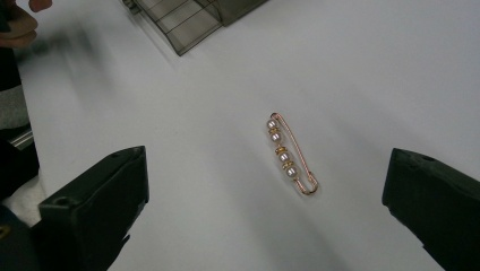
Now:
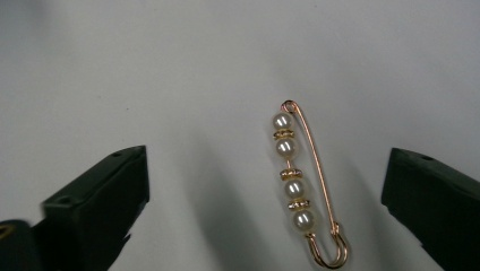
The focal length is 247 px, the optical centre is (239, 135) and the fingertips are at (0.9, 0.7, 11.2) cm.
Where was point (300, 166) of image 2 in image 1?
[285, 146]
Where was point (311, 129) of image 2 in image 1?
[289, 126]
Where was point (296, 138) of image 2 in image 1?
[281, 132]
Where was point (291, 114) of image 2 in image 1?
[277, 120]
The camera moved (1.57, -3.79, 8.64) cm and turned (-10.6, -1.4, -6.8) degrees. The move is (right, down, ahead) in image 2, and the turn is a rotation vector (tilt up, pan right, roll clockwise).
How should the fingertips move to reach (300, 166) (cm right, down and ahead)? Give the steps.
Same point in image 1: (285, 146)
Lens distortion: small
Without the rotation = (285, 146) rotated by (10.6, 1.4, 6.8) degrees = (293, 106)
Disparity in y = 106 - 166 = -60 px
Pixels from centre = 106 - 135 = -29 px
Depth = (focal length * move down - pixels from centre * move ahead) / disparity = (247 * (-3.79) - (-29) * 8.64) / (-60) = (-936.13 - (-250.56)) / (-60) = -685.57 / (-60) = 11.4 cm
Right of the camera = (x - centre x) * depth / focal length = (300 - 239) * 11.4 / 247 = 2.8 cm
Down from the camera = (y - centre y) * depth / focal length = (166 - 135) * 11.4 / 247 = 1.4 cm
Offset = (right, down, depth) - fingertips = (2.8, 1.4, 11.4) - (0.9, 0.7, 11.2) = (1.9, 0.7, 0.2) cm
Is that point where the fingertips would close? yes
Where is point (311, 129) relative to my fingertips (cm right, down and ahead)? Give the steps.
Same point in image 1: (289, 126)
Lens distortion: small
Without the rotation = (289, 126) rotated by (10.6, 1.4, 6.8) degrees = (300, 86)
Disparity in y = 86 - 129 = -43 px
Pixels from centre = 86 - 135 = -49 px
Depth = (focal length * move down - pixels from centre * move ahead) / disparity = (247 * (-3.79) - (-49) * 8.64) / (-43) = (-936.13 - (-423.36)) / (-43) = -512.77 / (-43) = 11.9 cm
Right of the camera = (x - centre x) * depth / focal length = (311 - 239) * 11.9 / 247 = 3.5 cm
Down from the camera = (y - centre y) * depth / focal length = (129 - 135) * 11.9 / 247 = -0.3 cm
Offset = (right, down, depth) - fingertips = (3.5, -0.3, 11.9) - (0.9, 0.7, 11.2) = (2.6, -1.0, 0.7) cm
Is that point where the fingertips would close? maybe
